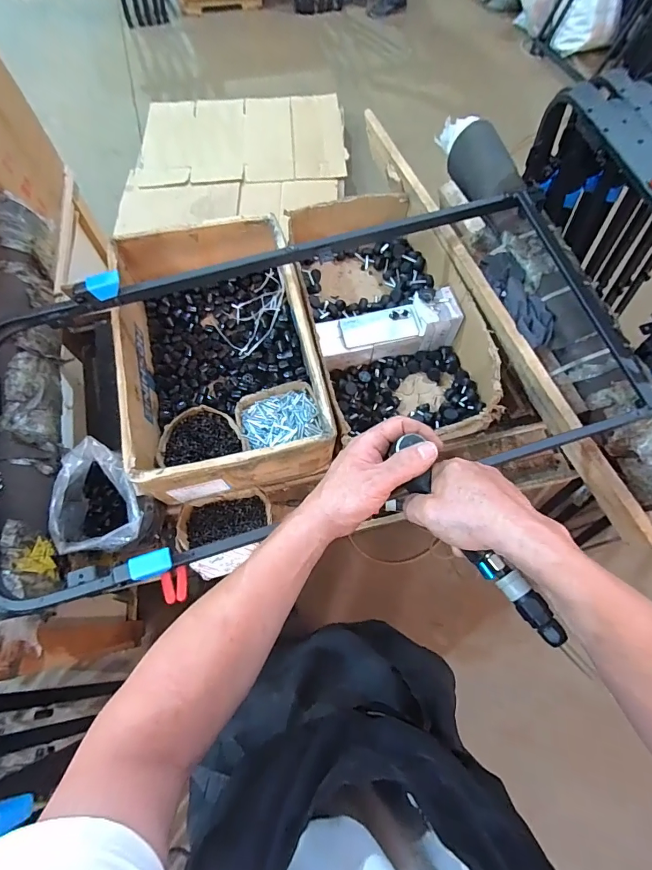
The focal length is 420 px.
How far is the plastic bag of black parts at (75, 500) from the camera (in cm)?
73.5
